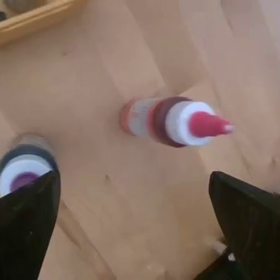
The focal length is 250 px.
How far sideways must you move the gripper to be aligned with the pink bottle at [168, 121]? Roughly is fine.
Roughly 0.02 meters right.
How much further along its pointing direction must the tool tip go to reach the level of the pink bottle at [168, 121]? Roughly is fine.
Something like 0.06 meters.
